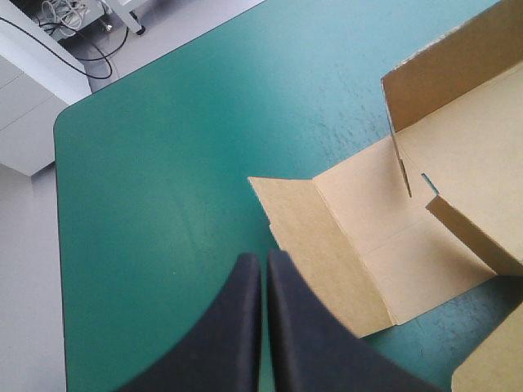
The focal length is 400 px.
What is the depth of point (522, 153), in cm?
41.3
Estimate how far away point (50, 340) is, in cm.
151.3
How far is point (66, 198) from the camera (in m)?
0.625
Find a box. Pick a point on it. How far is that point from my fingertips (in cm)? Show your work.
Where the fingertips would meet: pixel (263, 282), depth ≈ 12.0 cm
Box: pixel (413, 220), depth ≈ 42.4 cm
Ahead = object depth - fingertip depth = 42.4 - 12.0 = 30.4 cm
Right of the fingertips ≈ 16.0 cm
Down from the fingertips ≈ 1.6 cm
Distance = √(ahead² + right² + down²) = √(30.4² + 16.0² + 1.6²) = 34.4 cm
